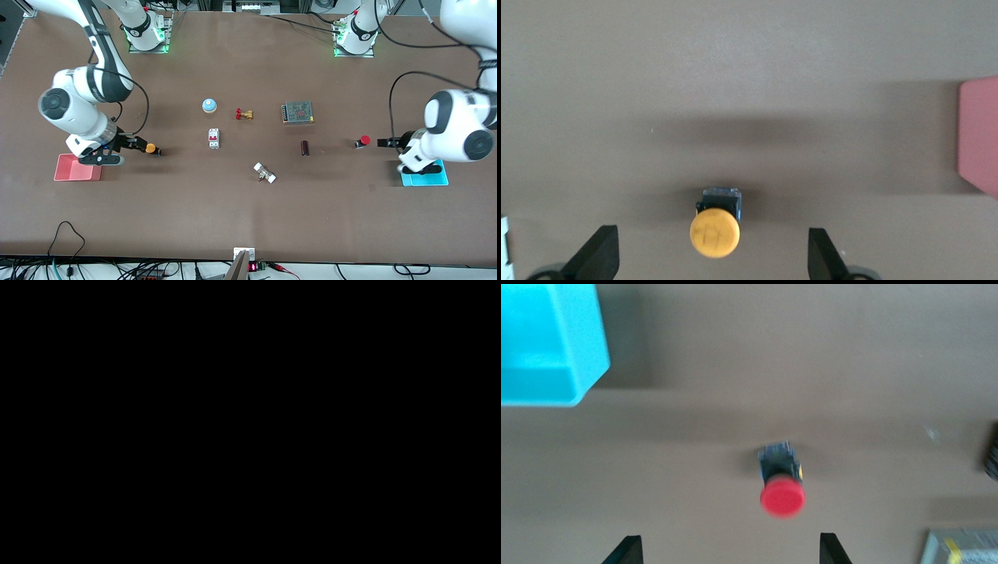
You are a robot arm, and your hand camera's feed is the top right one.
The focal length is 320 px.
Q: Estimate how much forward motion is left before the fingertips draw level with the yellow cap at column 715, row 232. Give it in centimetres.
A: 8.3 centimetres forward.
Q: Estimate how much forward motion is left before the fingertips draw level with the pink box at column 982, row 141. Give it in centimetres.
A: 11.1 centimetres forward.
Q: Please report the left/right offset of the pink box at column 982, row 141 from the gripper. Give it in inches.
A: Just about 8.7 inches to the right.
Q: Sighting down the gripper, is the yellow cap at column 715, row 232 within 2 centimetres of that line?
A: no
